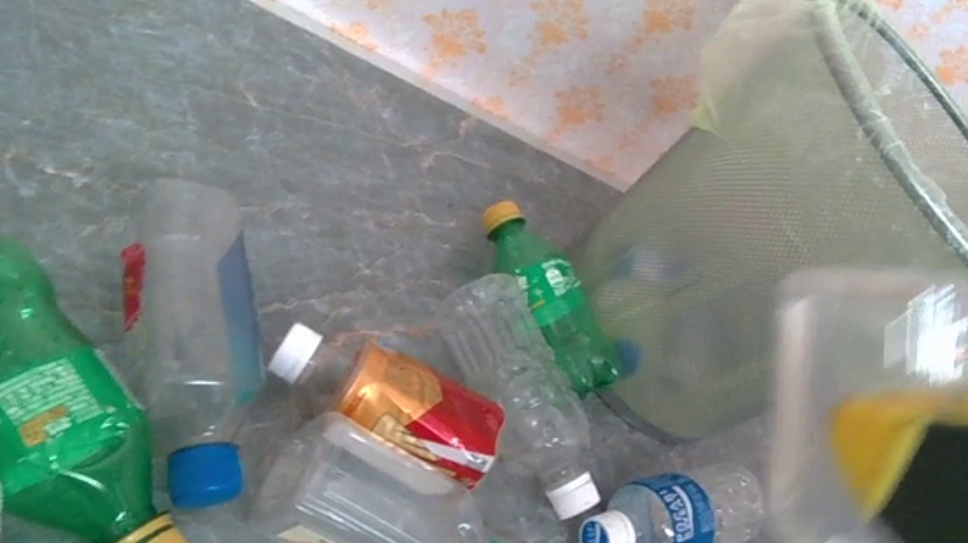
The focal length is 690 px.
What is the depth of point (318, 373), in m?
0.36
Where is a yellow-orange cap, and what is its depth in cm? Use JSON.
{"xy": [158, 542], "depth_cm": 27.9}
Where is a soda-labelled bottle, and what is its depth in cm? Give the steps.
Pixel: (551, 288)
Endpoints: (492, 205), (610, 383)
Apparent size = √((610 − 492)² + (383 − 205)²) = 214 px
Physical size ≈ 16.2 cm
Depth = focal length × physical size ÷ apparent size = 690 × 16.2 ÷ 214 = 52.2 cm
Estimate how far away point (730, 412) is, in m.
0.54
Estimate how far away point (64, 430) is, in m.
0.26
